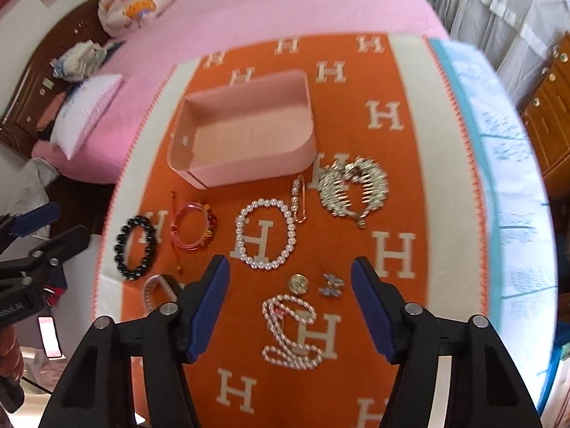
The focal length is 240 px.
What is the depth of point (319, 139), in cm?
31.0
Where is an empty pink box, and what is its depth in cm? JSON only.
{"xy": [247, 136], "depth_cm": 33.5}
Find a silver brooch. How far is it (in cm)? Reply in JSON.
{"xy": [352, 187], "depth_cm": 27.5}
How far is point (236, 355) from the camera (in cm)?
22.9
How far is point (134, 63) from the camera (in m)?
0.901
